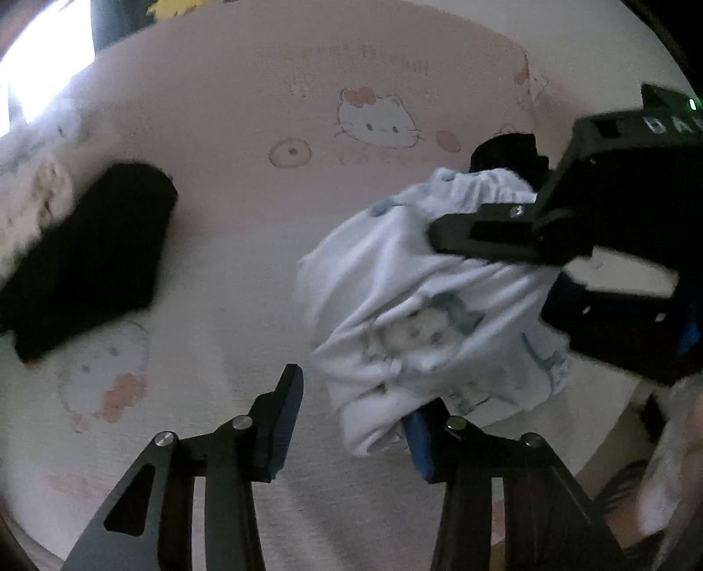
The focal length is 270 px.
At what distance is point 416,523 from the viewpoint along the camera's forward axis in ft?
0.377

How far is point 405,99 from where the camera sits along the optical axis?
428 millimetres

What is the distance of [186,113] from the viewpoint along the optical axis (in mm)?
344

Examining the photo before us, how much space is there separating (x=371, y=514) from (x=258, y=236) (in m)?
0.280

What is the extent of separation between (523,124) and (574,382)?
2.225ft

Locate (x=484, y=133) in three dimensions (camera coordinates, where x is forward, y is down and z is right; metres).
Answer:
(0.482, -0.381, 0.311)

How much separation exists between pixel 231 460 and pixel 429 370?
64 mm

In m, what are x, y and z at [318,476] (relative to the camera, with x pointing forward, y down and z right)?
(0.137, 0.106, -0.019)

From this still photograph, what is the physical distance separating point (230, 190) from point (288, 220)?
0.409 ft

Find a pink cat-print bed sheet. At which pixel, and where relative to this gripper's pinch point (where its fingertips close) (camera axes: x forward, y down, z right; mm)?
(246, 246), offset (144, -92, -111)

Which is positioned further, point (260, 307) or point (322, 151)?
point (322, 151)

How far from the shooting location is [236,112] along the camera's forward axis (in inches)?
14.31

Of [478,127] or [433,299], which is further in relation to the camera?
[478,127]

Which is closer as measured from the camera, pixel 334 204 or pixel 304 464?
pixel 304 464

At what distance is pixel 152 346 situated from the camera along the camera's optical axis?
183 mm

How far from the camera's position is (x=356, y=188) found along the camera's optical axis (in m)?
0.360

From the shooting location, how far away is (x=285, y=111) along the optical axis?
0.377 m

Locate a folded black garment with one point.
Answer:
[88, 259]

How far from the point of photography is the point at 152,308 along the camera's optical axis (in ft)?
0.693
